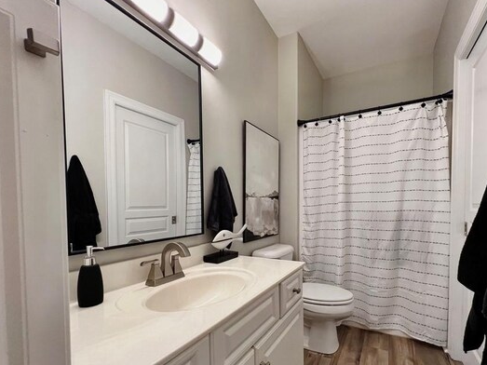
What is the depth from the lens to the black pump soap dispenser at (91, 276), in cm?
79.4
